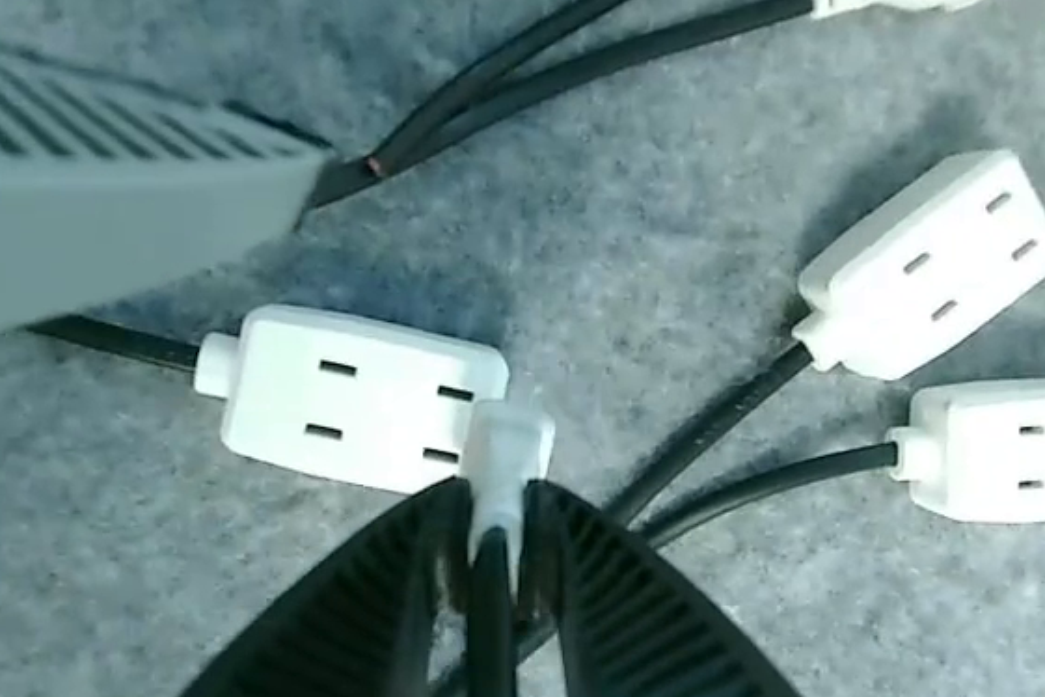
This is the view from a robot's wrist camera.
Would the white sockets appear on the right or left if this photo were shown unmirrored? right
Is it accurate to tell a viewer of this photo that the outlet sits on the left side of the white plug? yes
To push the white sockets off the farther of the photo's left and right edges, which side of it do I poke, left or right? right
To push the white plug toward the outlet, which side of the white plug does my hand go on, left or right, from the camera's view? right
